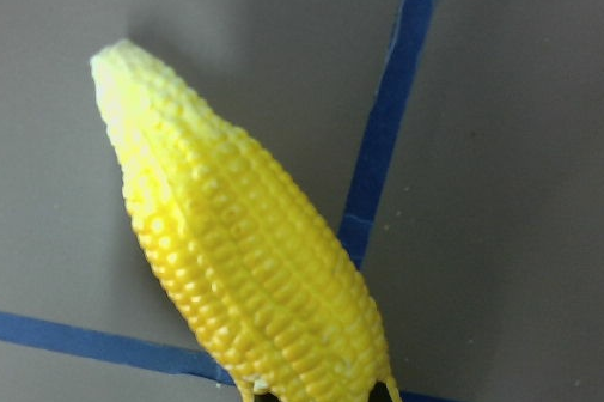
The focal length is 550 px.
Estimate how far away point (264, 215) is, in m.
0.14
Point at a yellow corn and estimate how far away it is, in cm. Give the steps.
Location: (269, 293)
Opposite edges: (177, 306), (323, 220)
Size in pixels = √((323 - 177)² + (306 - 220)²) = 169 px
Real size ≈ 4.4 cm
Distance from the camera = focal length × real size / size in pixels = 550 × 4.4 / 169 = 14.3 cm
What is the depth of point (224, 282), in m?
0.14
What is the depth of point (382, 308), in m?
0.18
